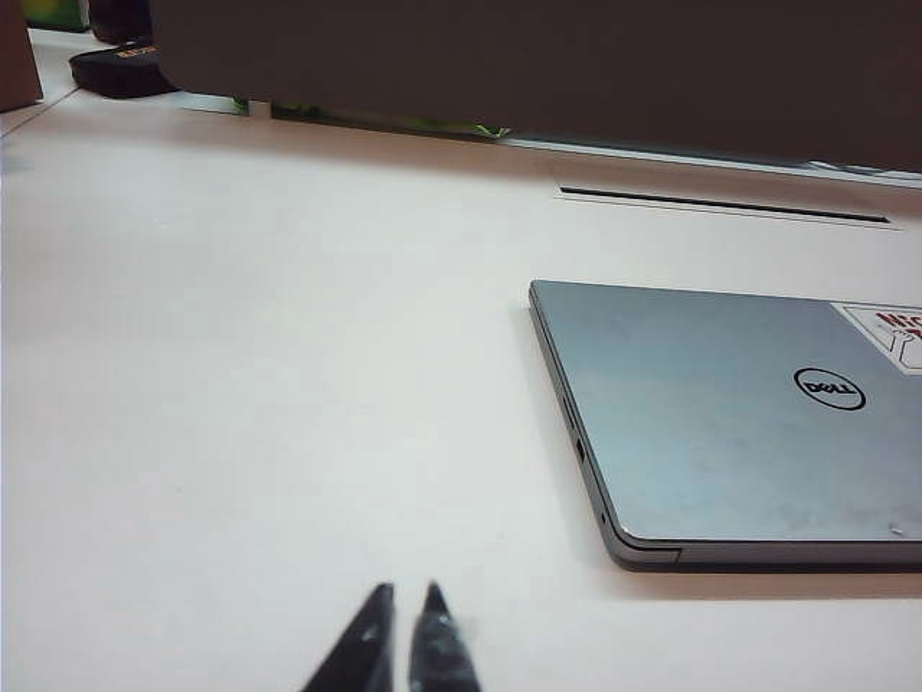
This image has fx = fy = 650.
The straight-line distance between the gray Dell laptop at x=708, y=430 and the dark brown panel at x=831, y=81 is 61.1 cm.
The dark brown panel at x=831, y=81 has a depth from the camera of 75.6 cm.
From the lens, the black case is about 72.7 cm away.
